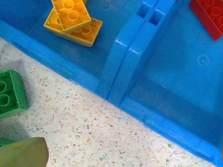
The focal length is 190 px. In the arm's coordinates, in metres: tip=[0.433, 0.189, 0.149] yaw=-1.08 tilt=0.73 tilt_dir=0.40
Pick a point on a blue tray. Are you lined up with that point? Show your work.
Blue tray: at (122, 81)
Going straight down, the gripper lands at: (124, 136)
Gap right in the picture ≈ -0.005 m
Gap up in the picture ≈ 0.046 m
Picture right, in the arm's axes = (cos(yaw), sin(yaw)) = (cos(-1.08), sin(-1.08)) = (0.471, -0.882)
Picture up, in the arm's axes = (-sin(yaw), cos(yaw)) = (0.882, 0.471)
Move = gap right * picture right + gap up * picture up = -0.005 * (0.471, -0.882) + 0.046 * (0.882, 0.471) = (0.038, 0.026) m
New position = tip + move = (0.433, 0.189) + (0.038, 0.026) = (0.471, 0.215) m
Distance to move = sqrt(0.038^2 + 0.026^2) = 0.046 m
Lined up (within 0.02 m)? 0.046 >= 0.02, so no
